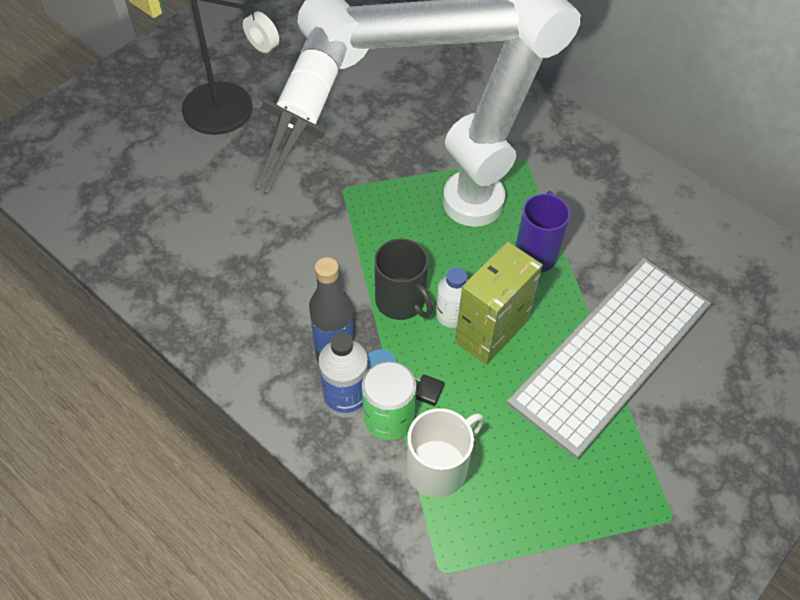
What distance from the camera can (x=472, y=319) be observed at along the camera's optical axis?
1.257 meters

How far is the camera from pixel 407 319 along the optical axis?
1.367 metres

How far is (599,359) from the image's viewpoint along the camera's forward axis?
1.313 metres

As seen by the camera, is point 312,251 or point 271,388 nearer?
point 271,388

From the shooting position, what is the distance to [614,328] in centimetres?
134.6

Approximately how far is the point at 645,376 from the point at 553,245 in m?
0.245

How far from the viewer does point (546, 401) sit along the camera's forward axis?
4.176ft

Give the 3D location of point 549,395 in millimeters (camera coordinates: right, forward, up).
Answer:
(221, 1279, -141)

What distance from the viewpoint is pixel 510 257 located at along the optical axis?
1.243 meters

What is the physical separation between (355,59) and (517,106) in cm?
25.4

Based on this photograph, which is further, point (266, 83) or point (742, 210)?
point (266, 83)

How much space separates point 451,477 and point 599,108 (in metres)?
0.801

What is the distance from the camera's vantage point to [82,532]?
2.071 metres

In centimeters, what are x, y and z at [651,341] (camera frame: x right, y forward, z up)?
(38.7, 133.1, -6.4)

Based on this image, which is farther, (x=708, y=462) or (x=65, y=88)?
(x=65, y=88)

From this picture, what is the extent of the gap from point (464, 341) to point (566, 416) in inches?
7.43

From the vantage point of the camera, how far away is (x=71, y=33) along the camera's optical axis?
3032 millimetres
